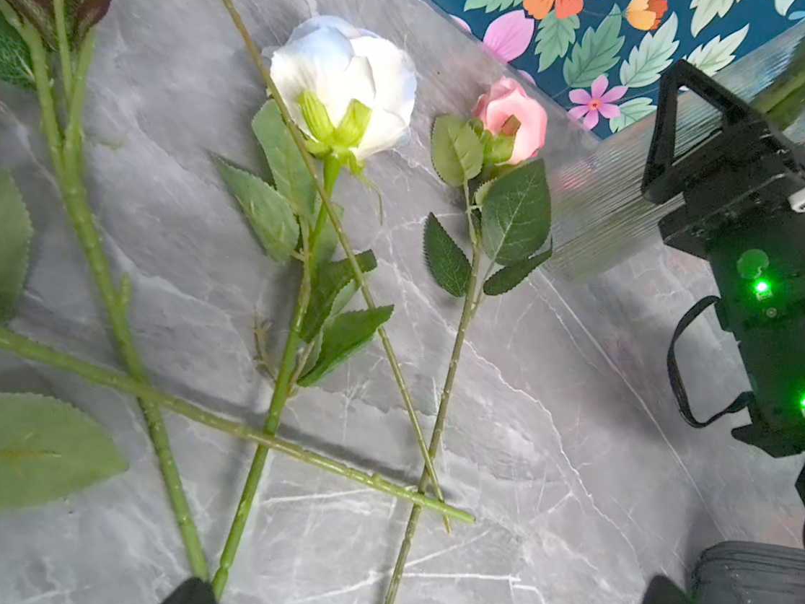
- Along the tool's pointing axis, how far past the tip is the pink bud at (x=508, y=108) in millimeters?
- approximately 299 mm
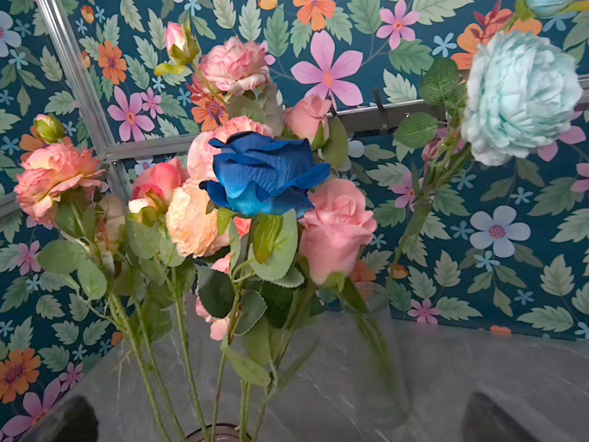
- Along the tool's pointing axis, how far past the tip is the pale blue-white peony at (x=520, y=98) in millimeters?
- approximately 162 mm
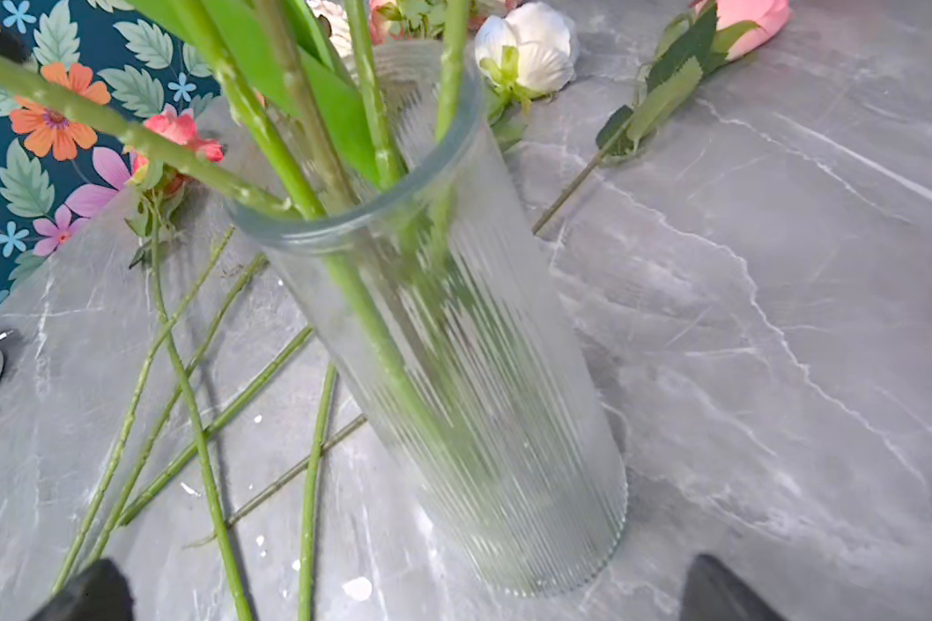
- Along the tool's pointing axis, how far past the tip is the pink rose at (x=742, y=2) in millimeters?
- approximately 338 mm
